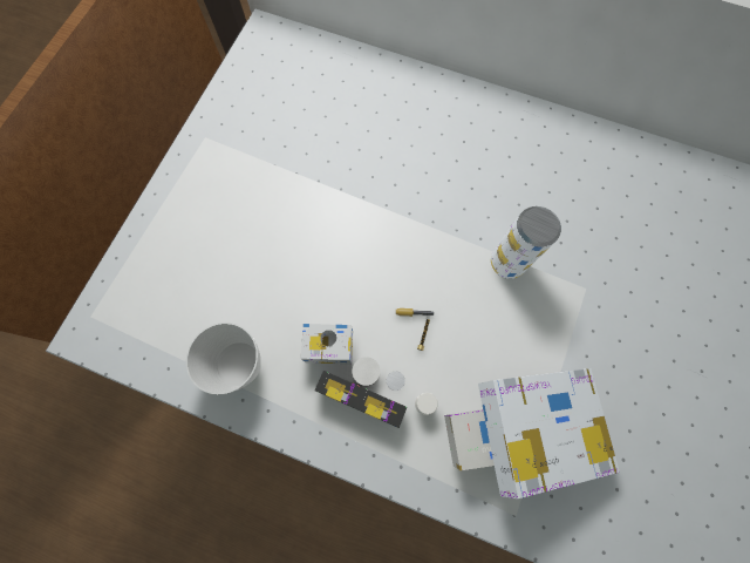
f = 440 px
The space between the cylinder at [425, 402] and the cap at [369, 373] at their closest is 6 cm.
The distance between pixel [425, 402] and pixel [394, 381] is 6 cm.
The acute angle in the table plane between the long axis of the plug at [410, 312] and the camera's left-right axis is 3°.
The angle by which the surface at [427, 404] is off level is 0°.
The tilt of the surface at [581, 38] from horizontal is 90°.
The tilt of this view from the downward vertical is 17°.
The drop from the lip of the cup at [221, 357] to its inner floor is 7 cm.
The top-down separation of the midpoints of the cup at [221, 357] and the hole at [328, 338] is 13 cm.
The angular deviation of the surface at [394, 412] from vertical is 90°.
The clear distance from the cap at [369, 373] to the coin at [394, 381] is 1 cm.
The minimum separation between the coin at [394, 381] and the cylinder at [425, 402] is 2 cm.
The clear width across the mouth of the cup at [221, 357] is 8 cm.
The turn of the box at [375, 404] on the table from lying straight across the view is 23°.
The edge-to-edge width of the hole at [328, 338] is 2 cm.
